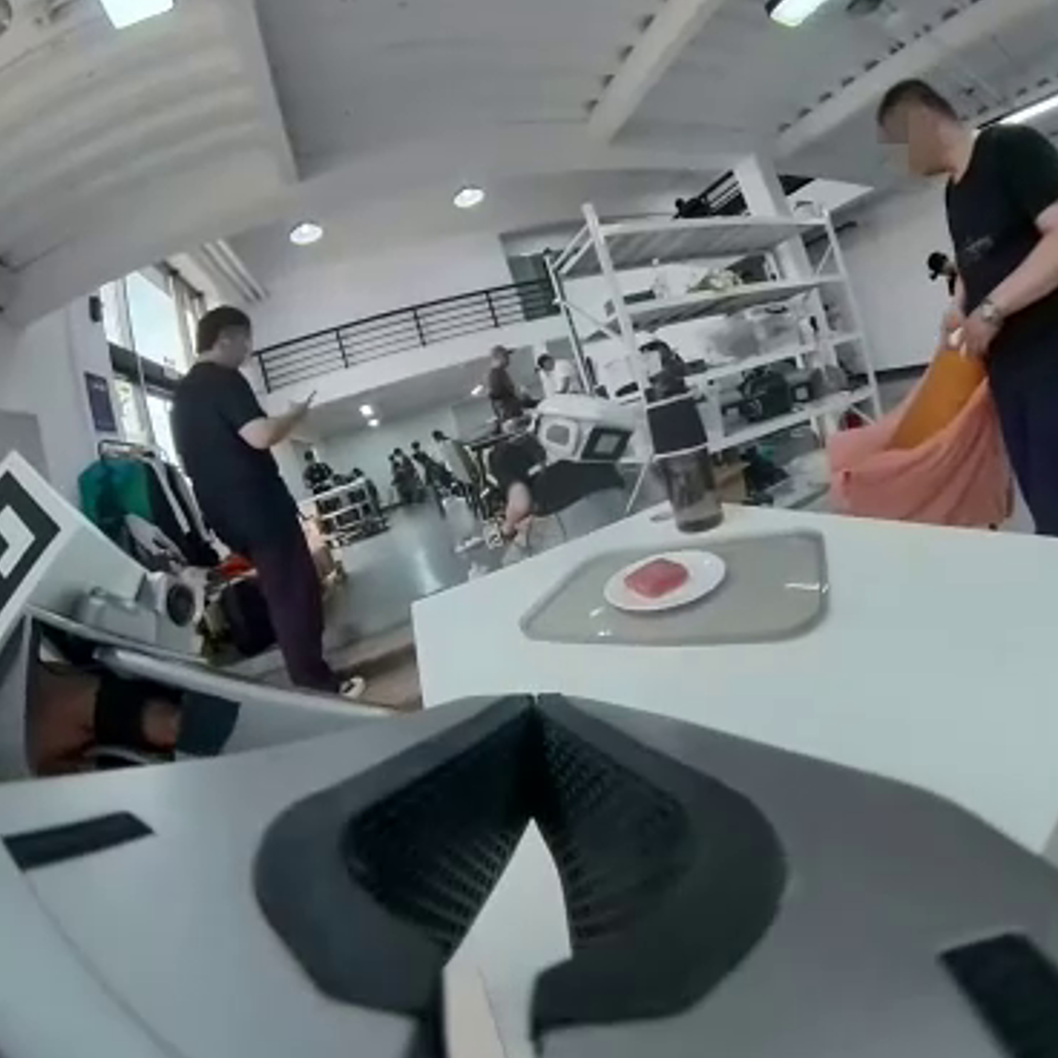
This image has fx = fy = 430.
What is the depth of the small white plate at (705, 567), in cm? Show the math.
Real span ≈ 15.8 cm
Edges: (605, 595), (724, 565)
Span in the image = √((724 − 605)² + (595 − 565)²) = 123 px
Distance = focal length × real span ÷ span in the image = 430 × 15.8 ÷ 123 = 55.2 cm
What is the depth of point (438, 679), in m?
0.484
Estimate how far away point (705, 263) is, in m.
2.793
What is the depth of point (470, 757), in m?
0.080
